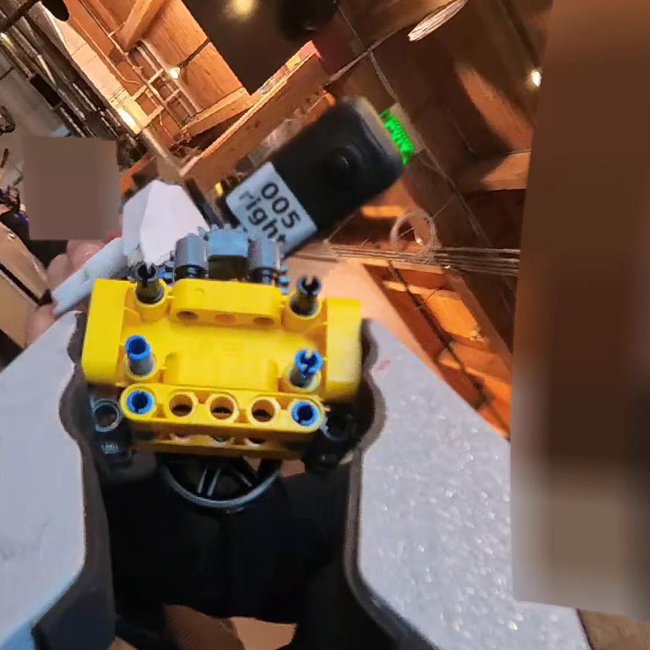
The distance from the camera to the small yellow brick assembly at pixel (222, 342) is 12.4 centimeters.
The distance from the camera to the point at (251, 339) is 12.6 centimeters.
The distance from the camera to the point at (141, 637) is 43.1 centimeters.
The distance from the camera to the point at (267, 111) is 398.2 centimeters.
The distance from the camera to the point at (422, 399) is 10.6 centimeters.
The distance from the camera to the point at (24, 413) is 9.1 centimeters.
